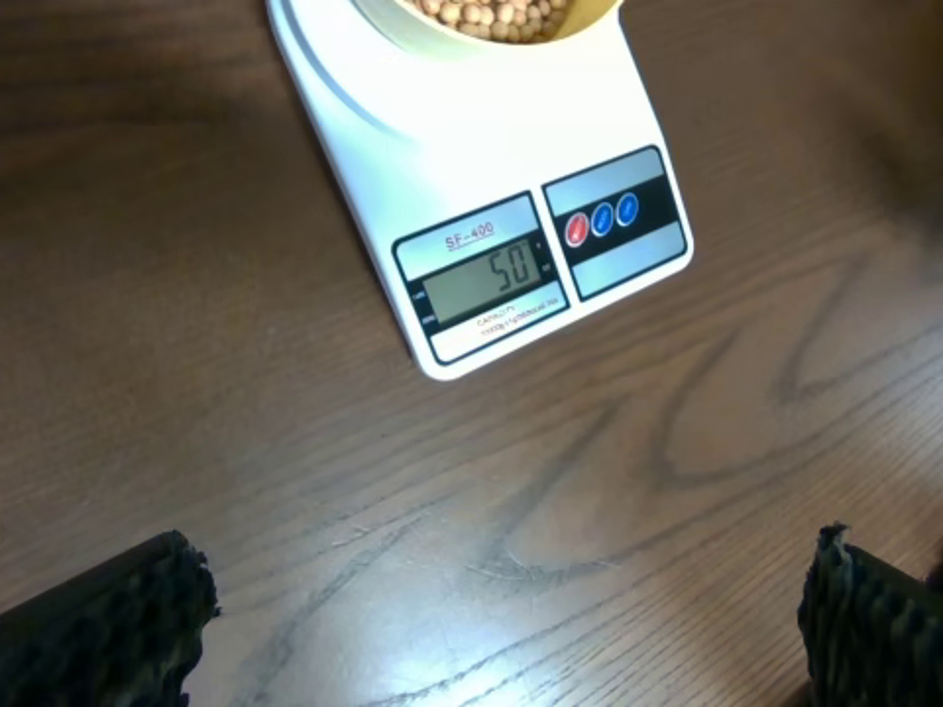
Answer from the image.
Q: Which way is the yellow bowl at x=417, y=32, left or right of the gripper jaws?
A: left
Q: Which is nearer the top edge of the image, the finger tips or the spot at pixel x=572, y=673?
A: the finger tips
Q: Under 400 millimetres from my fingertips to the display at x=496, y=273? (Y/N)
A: Y
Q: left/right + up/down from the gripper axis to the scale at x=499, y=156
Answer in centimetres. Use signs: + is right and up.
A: -0.5, 2.8
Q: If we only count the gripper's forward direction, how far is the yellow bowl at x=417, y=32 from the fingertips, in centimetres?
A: 16.5
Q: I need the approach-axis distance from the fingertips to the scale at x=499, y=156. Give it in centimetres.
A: 21.0
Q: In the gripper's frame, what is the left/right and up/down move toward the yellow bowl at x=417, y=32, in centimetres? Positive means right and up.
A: -3.1, 7.5
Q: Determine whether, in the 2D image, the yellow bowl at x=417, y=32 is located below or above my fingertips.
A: above
